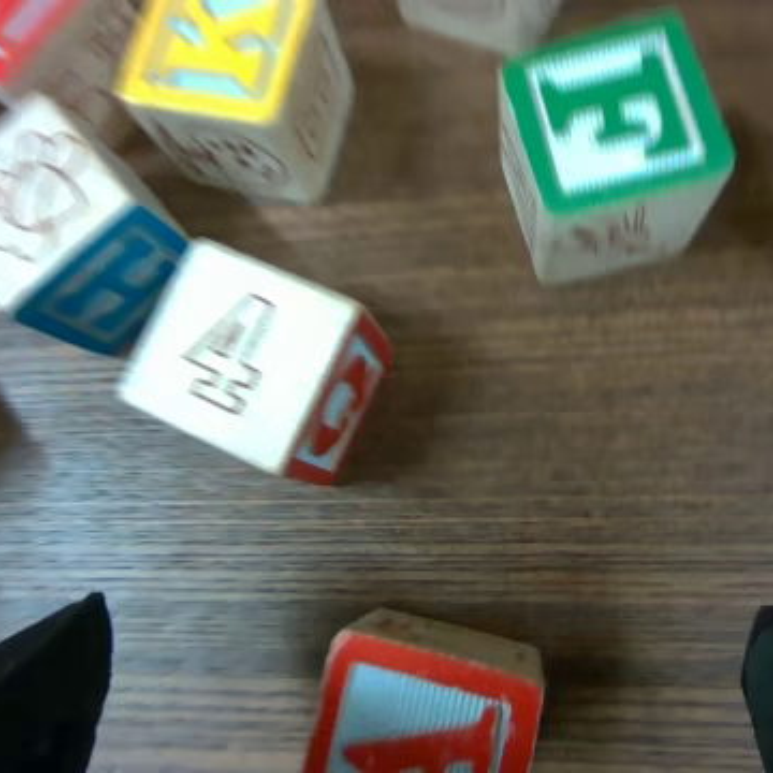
Q: Suppose the picture is shown in a mirror. Does the bird-marked cube at pixel <265, 351> then appear on the left?
A: No
Q: Where would you grab the yellow block at pixel <211, 54>, its left or right side, to pull it out toward the nearest side edge of the image?
A: Left
